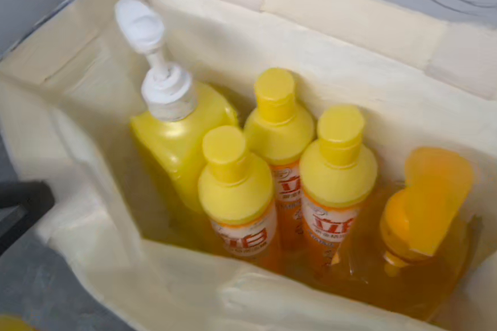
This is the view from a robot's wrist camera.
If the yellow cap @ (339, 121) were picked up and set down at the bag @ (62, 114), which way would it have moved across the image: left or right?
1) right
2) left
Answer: 2
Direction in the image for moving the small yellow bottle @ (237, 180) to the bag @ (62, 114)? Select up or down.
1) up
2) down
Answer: 1
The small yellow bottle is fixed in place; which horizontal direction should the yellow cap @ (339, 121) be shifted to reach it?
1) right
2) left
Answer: 2
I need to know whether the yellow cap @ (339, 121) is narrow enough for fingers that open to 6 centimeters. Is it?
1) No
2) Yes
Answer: 2
